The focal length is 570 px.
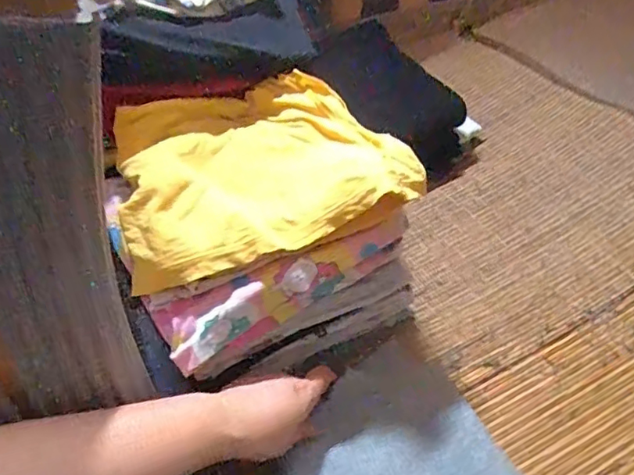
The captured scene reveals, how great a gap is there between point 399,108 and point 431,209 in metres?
0.143

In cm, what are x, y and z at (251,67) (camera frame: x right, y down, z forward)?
(-6.9, -17.8, 60.3)

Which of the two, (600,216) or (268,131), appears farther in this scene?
(600,216)

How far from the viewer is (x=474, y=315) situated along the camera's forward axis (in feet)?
2.101

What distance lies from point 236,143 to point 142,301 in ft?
0.578

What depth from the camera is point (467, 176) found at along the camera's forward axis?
0.790 m

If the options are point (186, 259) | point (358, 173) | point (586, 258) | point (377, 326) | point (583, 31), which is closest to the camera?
point (186, 259)

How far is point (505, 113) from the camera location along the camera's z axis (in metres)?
0.868

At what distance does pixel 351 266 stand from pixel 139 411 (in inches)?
8.28

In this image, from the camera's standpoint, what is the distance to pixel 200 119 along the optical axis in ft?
1.817

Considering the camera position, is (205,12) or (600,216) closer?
(205,12)

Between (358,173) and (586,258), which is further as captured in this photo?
(586,258)

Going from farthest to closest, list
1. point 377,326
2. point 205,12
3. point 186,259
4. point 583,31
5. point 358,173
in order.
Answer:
1. point 583,31
2. point 377,326
3. point 205,12
4. point 358,173
5. point 186,259

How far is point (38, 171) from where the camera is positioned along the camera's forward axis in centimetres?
31.1

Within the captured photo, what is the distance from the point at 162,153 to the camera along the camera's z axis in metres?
0.512

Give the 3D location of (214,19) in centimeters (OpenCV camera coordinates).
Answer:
(-9.9, -21.0, 55.5)

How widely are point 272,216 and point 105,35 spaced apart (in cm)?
19.9

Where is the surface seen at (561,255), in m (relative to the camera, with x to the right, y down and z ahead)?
(0.293, 0.021, 0.688)

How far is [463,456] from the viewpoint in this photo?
0.504 m

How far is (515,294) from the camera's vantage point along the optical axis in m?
0.657

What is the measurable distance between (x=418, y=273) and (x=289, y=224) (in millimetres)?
246

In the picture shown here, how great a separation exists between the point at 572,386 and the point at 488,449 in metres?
0.134

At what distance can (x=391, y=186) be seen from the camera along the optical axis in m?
0.487
